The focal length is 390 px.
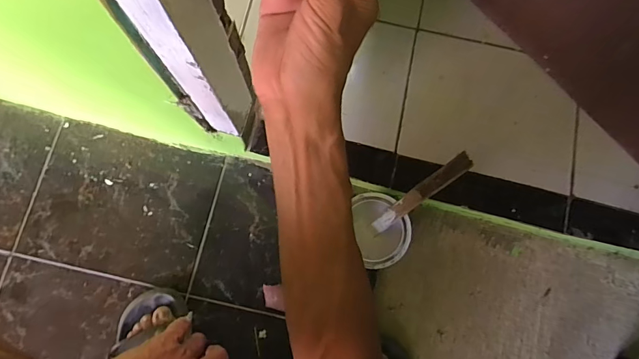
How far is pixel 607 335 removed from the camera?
628 mm

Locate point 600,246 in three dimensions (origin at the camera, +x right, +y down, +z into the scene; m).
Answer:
(0.478, 0.113, 0.649)

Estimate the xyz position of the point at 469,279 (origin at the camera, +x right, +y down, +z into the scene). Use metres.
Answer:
(0.255, 0.170, 0.649)

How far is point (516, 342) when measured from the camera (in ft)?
2.072

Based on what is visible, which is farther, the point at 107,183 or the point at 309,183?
the point at 107,183

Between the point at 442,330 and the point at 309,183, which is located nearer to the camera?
the point at 309,183

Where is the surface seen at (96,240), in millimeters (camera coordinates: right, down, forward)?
(-372, 102, 654)

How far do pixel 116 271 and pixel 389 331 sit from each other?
460 mm

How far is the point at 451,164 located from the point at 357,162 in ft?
0.692

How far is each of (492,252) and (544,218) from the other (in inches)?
4.03

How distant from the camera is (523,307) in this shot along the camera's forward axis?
64.1 centimetres

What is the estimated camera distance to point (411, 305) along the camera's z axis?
2.087 feet

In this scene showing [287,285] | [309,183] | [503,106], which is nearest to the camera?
[309,183]

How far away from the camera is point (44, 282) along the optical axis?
2.108 feet

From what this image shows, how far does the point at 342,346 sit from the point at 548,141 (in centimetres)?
55.9

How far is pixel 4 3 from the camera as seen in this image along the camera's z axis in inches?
36.48

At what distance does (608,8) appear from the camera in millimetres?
602

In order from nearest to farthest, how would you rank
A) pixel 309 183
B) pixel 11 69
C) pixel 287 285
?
pixel 309 183 → pixel 287 285 → pixel 11 69

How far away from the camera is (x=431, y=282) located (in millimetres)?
642

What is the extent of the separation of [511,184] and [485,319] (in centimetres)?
23.1

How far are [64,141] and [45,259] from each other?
202 mm

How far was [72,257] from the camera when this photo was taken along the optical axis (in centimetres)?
64.9

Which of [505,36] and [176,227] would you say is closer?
[176,227]
